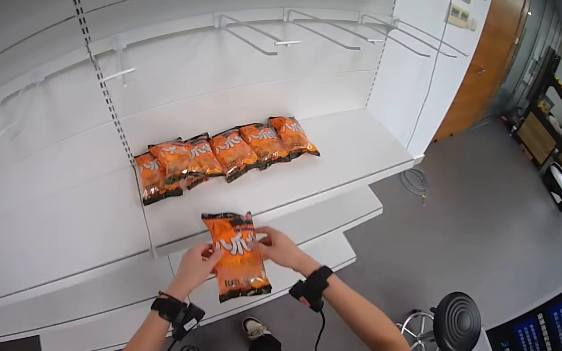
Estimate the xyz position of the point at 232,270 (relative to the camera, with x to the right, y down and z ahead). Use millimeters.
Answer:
(-91, 180, 494)

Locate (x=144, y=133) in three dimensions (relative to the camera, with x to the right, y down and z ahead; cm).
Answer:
(-36.0, -12.2, 66.5)

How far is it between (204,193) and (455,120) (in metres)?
2.079

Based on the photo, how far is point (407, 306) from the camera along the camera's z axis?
128.0 cm

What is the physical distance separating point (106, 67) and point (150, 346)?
1.835 feet

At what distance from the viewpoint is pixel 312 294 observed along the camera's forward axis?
0.450 metres

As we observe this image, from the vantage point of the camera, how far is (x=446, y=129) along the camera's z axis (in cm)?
192.3

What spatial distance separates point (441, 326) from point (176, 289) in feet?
3.312

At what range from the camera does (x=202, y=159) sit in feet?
2.291

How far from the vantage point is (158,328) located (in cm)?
33.3

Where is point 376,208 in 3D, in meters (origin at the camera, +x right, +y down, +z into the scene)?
(0.394, 0.122, 1.069)

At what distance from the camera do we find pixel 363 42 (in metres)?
0.772

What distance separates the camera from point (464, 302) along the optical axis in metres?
0.868

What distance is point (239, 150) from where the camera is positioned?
0.721 m

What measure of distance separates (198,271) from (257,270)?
125 mm

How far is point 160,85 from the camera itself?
606 mm
